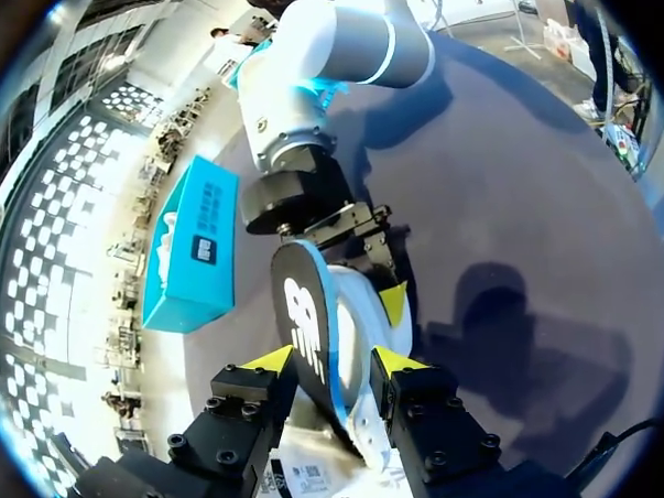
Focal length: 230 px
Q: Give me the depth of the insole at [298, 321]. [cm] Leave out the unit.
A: 13.2
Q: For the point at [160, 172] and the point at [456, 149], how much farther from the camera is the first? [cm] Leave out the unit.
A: 609.2
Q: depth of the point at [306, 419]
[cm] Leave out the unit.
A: 13.7
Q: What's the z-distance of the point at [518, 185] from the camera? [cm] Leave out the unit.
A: 18.1
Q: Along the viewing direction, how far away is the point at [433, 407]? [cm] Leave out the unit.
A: 6.1
